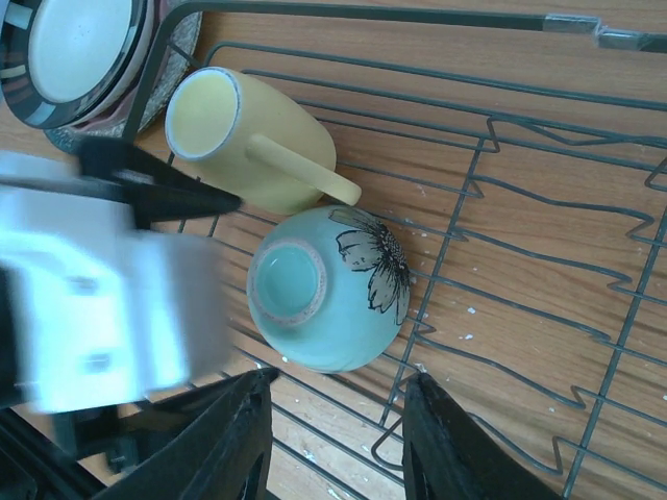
1. If the gripper moves 10 cm in the direction it points, is it still short of the yellow mug at column 253, row 145, or not? Write 1 for yes and 0 for no.
1
2. Sideways adjustment for the yellow mug at column 253, row 145? Roughly is fine.
5 cm left
3. How far forward is the bowl at column 329, row 273, measured from the fingertips along where the gripper points? Roughly is fine.
14 cm
